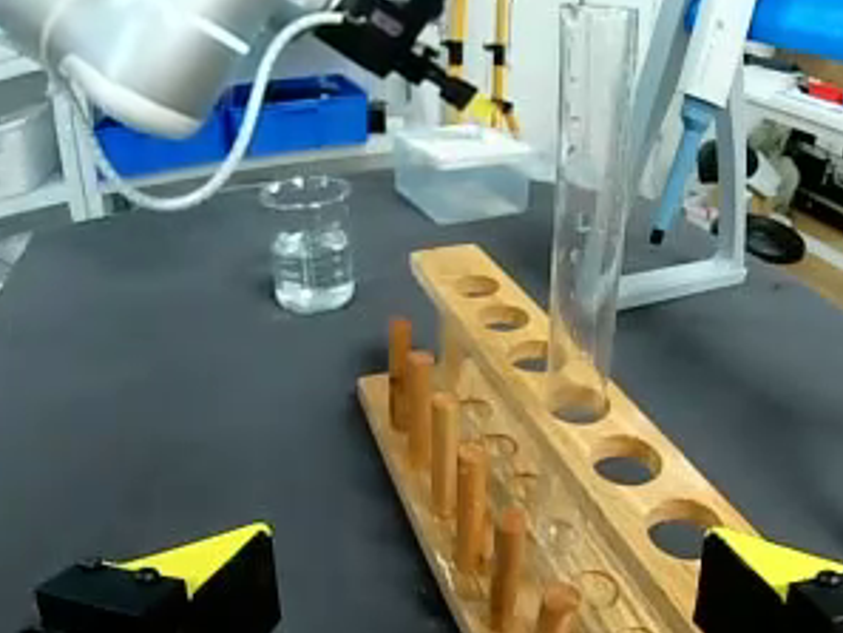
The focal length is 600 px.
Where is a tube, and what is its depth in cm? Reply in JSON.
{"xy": [597, 131], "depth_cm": 14.8}
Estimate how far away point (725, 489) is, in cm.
27.4
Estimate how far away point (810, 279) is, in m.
2.353
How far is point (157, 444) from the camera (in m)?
0.286
